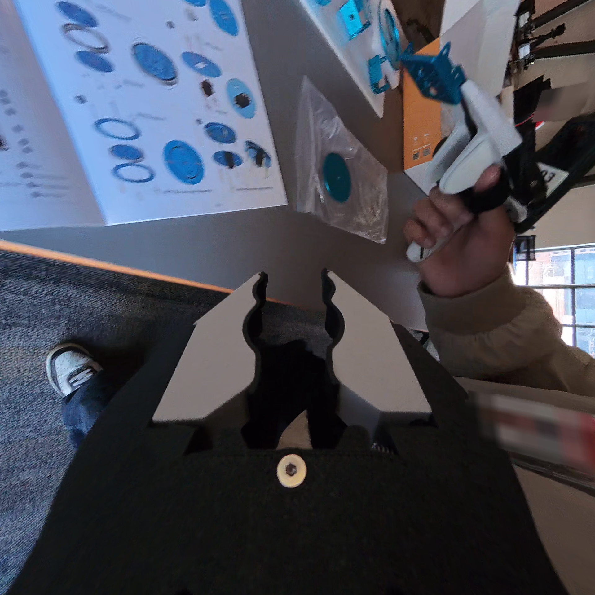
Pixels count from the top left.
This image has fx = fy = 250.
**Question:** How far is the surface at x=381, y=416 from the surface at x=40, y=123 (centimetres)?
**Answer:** roughly 26.0 centimetres

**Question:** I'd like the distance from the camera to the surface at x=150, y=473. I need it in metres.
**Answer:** Its depth is about 0.052 metres.

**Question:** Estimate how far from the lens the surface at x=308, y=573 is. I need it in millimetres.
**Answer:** It's 38 millimetres away.

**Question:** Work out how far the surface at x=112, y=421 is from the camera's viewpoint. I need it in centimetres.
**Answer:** 6.2 centimetres or so.

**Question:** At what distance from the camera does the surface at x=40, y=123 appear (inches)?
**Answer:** Depth: 6.5 inches.

